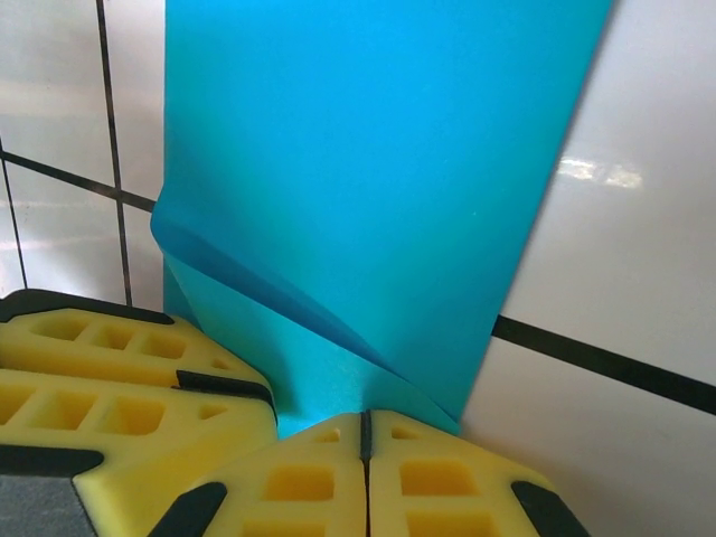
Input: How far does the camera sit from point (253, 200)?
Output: The distance from the camera to point (253, 200) is 102 mm.
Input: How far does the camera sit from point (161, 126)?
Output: The distance from the camera to point (161, 126) is 118 mm.
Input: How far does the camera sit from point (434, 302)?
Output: The distance from the camera to point (434, 302) is 80 mm.
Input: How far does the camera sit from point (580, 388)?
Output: The distance from the camera to point (580, 388) is 69 mm.
